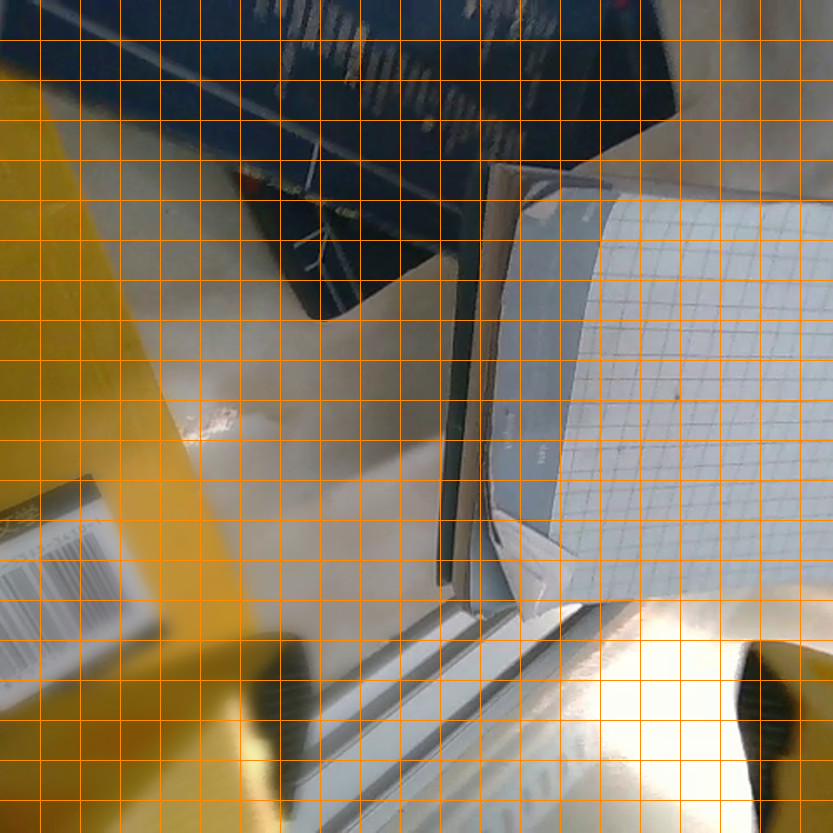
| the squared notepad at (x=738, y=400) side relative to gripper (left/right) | Right |
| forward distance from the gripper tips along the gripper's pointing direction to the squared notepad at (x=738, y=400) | 62 mm |
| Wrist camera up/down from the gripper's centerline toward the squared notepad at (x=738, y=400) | Up |
